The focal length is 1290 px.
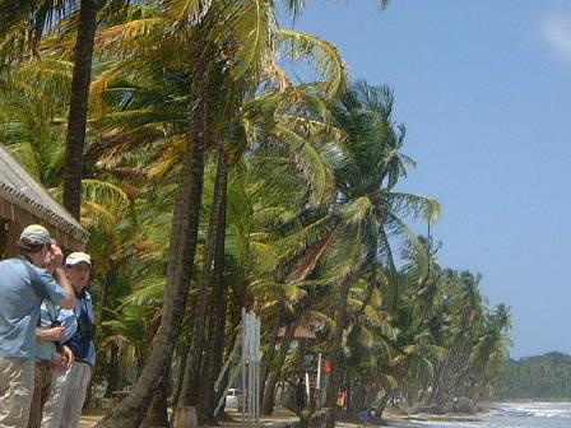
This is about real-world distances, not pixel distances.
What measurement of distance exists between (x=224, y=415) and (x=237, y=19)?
1674 cm

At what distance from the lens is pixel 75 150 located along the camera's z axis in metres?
12.9

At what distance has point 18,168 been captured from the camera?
34.1ft

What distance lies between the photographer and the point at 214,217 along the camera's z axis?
2079cm

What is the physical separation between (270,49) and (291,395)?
31826 mm

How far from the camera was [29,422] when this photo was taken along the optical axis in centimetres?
781

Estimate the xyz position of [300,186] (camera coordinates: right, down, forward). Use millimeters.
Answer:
(300, -549, 26167)

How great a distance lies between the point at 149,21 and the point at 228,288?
12575 mm

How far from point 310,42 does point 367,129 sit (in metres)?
14.1

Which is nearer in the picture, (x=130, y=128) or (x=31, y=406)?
(x=31, y=406)

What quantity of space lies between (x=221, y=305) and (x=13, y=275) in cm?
1397

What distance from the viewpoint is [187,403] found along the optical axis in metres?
19.6

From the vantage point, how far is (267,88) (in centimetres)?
1856

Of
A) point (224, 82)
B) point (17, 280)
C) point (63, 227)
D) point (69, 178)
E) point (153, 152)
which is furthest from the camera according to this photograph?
point (153, 152)

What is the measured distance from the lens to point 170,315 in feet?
49.1

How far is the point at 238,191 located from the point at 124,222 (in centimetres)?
531

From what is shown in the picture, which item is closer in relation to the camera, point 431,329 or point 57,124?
point 57,124

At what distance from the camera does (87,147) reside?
766 inches

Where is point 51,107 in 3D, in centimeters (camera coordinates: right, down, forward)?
(-374, -170, 2105)

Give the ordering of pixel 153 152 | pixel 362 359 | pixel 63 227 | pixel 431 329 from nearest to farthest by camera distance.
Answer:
pixel 63 227
pixel 153 152
pixel 362 359
pixel 431 329

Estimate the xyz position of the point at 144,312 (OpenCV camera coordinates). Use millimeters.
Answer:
(-3107, 2188, 28725)

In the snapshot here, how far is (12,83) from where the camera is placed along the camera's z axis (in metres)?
20.6
